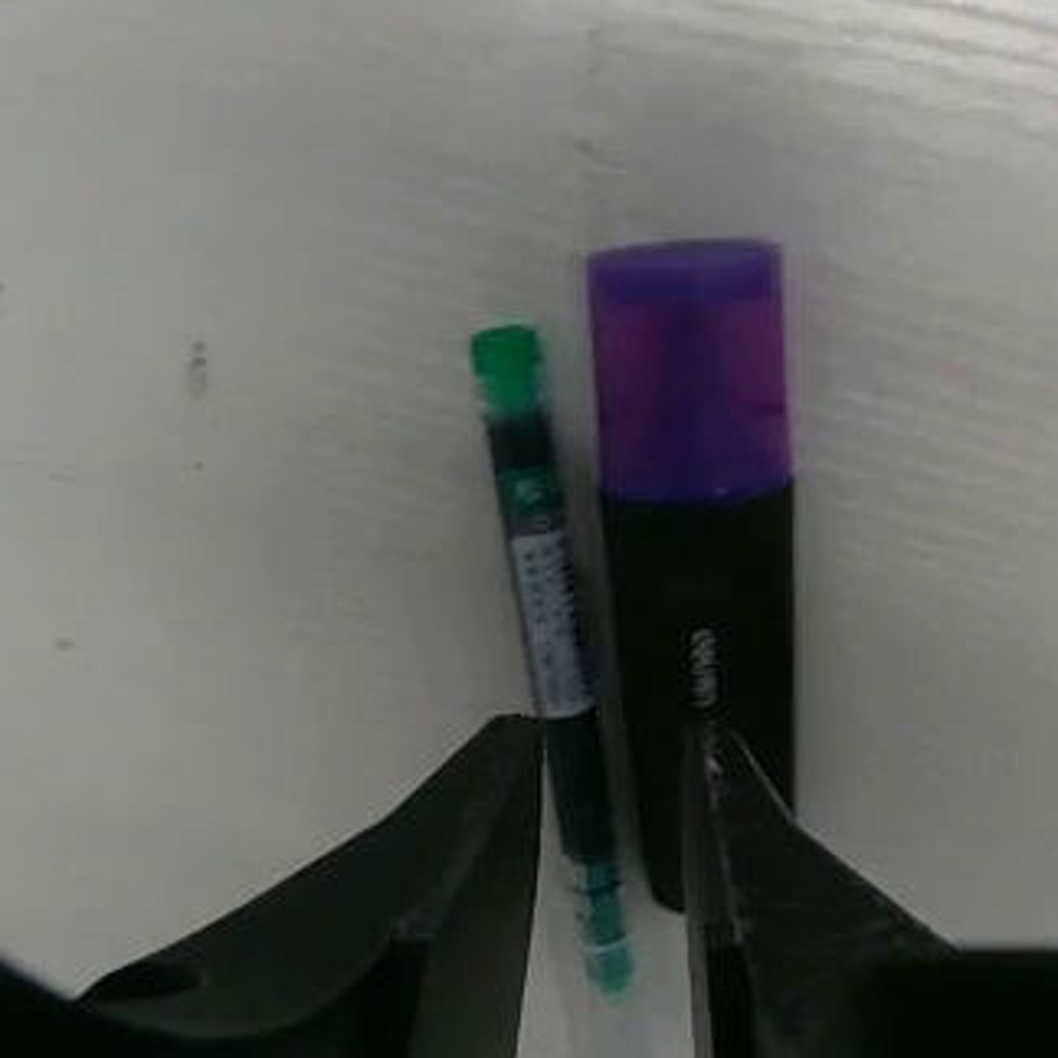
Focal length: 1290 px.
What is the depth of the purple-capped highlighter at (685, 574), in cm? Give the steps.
Physical size ~ 2.6 cm
Opposite edges: (612, 579), (792, 568)
Size in pixels = sqrt((792 - 612)**2 + (579 - 568)**2) = 180 px
Distance = focal length * physical size / size in pixels = 1290 * 2.6 / 180 = 18.6 cm
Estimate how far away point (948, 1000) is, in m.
0.038
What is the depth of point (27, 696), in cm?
21.3
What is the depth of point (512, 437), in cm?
18.3
